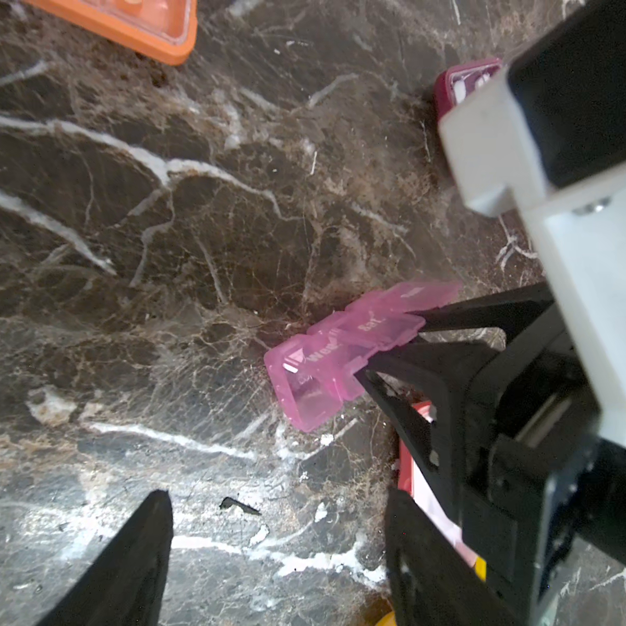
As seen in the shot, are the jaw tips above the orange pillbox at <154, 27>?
No.
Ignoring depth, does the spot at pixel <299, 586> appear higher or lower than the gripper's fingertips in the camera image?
In the camera image, the spot at pixel <299, 586> appears lower than the gripper's fingertips.
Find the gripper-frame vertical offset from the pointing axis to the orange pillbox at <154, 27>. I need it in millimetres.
You'd move 119 mm up.
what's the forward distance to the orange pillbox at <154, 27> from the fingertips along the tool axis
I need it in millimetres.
About 105 mm along the axis.
